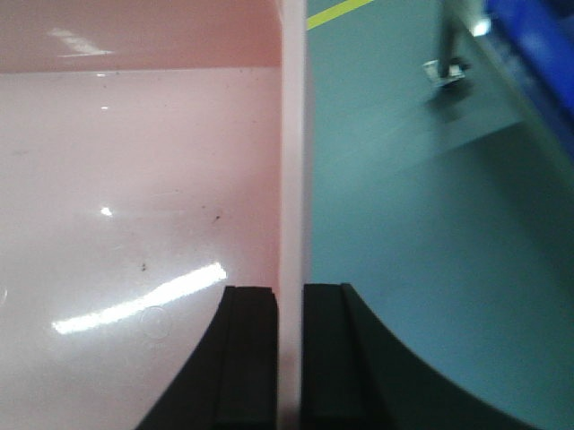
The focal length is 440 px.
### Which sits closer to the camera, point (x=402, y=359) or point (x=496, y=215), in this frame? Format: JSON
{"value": "point (x=402, y=359)"}

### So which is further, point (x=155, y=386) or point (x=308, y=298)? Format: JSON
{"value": "point (x=155, y=386)"}

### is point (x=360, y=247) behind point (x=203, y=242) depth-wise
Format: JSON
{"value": true}

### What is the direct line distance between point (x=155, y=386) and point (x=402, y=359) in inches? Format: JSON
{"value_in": 5.2}

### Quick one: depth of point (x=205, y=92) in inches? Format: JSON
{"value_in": 8.3}

